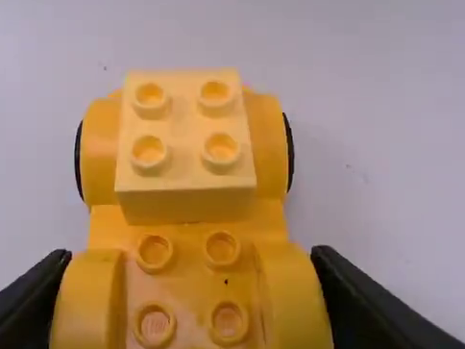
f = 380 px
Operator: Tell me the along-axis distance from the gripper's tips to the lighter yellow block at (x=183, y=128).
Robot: 0.009 meters
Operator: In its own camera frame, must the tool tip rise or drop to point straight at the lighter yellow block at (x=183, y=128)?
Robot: up
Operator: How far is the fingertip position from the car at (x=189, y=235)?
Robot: 0.014 meters
